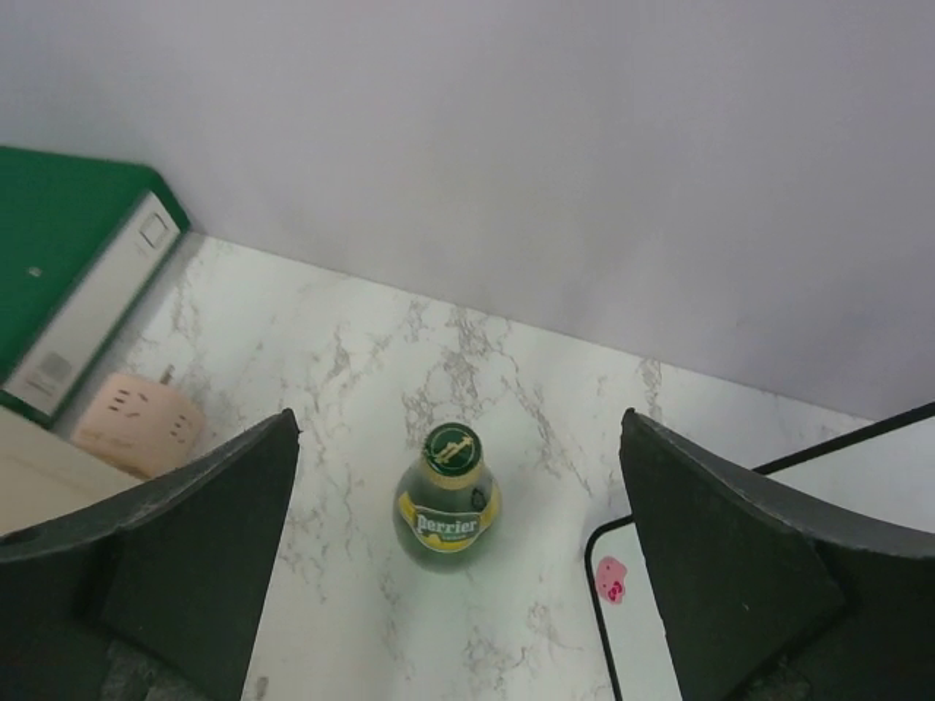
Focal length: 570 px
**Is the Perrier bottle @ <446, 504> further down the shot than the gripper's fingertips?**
yes

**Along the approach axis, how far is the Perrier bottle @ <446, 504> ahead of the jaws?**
0.044 m

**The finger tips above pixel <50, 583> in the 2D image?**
yes

